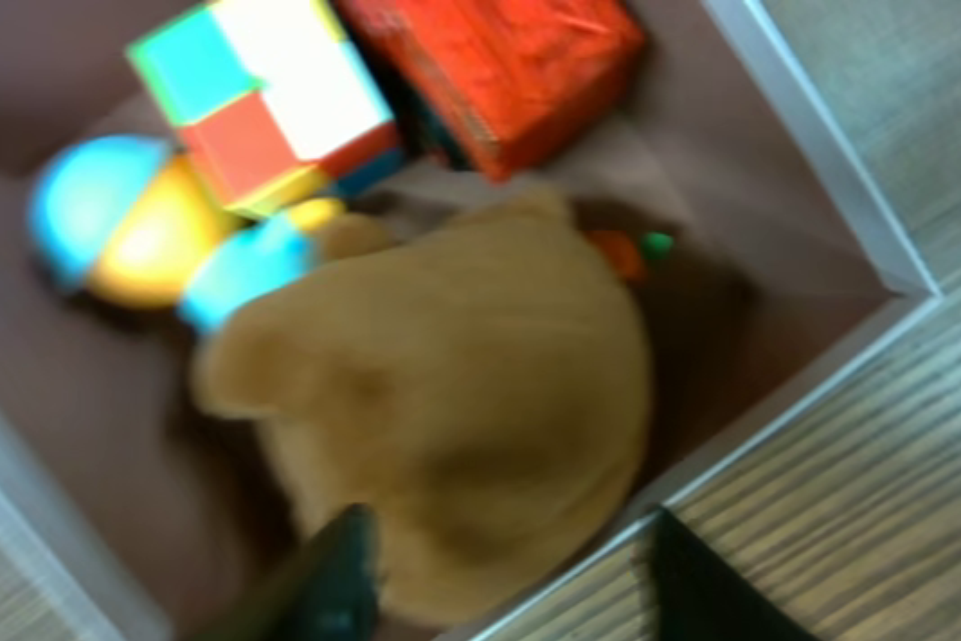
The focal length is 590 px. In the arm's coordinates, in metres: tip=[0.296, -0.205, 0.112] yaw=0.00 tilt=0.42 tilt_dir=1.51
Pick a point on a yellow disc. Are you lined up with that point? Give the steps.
Yellow disc: pixel (173, 231)
Going straight down, the gripper lands at: (503, 472)
Error right in the picture ≈ -0.092 m
Error up in the picture ≈ 0.056 m
Picture right, in the arm's axes = (cos(yaw), sin(yaw)) = (cos(0.00), sin(0.00)) = (1.000, 0.000)
Picture up, in the arm's axes = (-sin(yaw), cos(yaw)) = (0.000, 1.000)
Move = error right * picture right + error up * picture up = -0.092 * (1.000, 0.000) + 0.056 * (0.000, 1.000) = (-0.092, 0.056) m
Target = tip + move = (0.296, -0.205) + (-0.092, 0.056) = (0.204, -0.149) m
Distance to move = sqrt((-0.092)^2 + 0.056^2) = 0.108 m
Lined up (within 0.02 m)? 0.108 >= 0.02, so no
